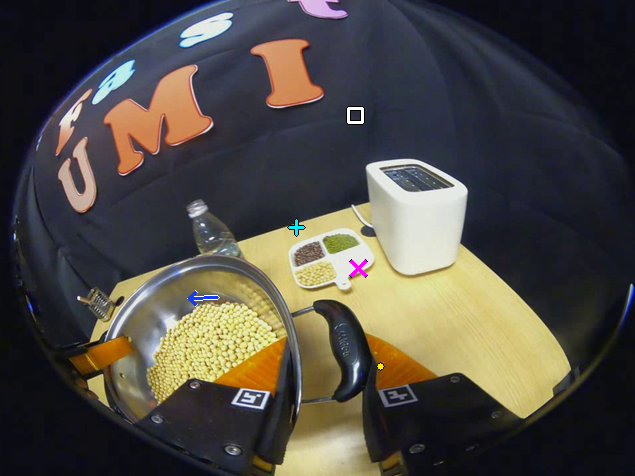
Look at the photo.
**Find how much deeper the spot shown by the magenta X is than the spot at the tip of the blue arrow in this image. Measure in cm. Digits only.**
14.5

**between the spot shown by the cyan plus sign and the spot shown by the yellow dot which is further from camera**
spot shown by the cyan plus sign

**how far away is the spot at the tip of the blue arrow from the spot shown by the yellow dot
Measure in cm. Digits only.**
21.4

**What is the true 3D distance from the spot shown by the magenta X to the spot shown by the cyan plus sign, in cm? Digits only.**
24.8

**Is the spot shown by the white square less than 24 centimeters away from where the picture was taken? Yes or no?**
no

